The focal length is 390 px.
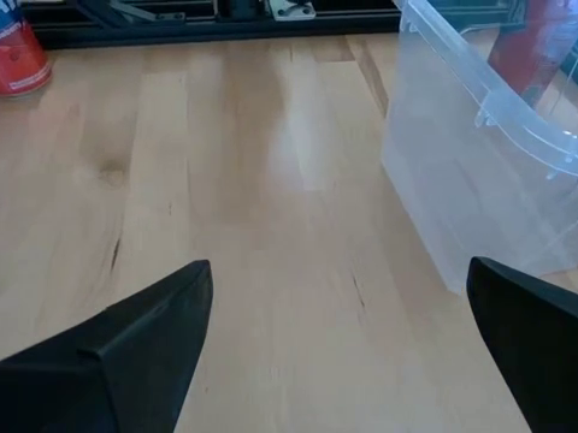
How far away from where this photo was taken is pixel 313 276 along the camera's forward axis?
27.5 cm

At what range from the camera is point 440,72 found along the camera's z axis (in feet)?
0.694

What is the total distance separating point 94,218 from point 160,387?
26.0cm

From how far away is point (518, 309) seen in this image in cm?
8.3

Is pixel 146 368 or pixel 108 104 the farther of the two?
pixel 108 104

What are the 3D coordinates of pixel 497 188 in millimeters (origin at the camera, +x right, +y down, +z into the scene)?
(109, -15, 199)

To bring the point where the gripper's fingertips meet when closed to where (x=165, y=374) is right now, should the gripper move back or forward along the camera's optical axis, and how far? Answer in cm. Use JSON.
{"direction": "back", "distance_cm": 2.9}

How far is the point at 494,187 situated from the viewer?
0.202 m

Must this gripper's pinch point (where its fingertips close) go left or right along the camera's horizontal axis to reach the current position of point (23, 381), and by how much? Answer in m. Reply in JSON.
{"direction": "left", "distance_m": 0.045}

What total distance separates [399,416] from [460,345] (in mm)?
62

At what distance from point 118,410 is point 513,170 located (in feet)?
0.618

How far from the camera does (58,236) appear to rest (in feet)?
0.961

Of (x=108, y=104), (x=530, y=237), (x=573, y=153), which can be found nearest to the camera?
(x=573, y=153)

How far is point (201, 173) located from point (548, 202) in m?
0.252

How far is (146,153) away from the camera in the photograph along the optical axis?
0.349 meters

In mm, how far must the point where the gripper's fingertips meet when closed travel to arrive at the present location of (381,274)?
177

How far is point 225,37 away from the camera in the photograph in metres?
0.466

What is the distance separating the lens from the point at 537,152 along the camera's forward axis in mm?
148

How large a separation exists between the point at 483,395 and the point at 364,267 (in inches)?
4.24

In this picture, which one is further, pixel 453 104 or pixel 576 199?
pixel 453 104

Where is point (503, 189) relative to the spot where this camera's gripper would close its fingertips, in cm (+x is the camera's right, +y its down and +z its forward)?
(9.6, -3.3, 8.8)

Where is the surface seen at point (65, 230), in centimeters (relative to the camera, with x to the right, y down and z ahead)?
(-16.6, 1.0, 29.6)

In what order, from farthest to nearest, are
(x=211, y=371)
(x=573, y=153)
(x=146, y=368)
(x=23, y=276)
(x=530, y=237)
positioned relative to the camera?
1. (x=23, y=276)
2. (x=211, y=371)
3. (x=530, y=237)
4. (x=573, y=153)
5. (x=146, y=368)

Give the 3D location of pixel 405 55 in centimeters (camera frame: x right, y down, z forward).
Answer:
(7.4, -10.2, 24.4)

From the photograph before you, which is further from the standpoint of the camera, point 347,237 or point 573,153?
point 347,237

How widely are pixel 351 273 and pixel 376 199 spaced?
76mm

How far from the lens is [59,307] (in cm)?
25.8
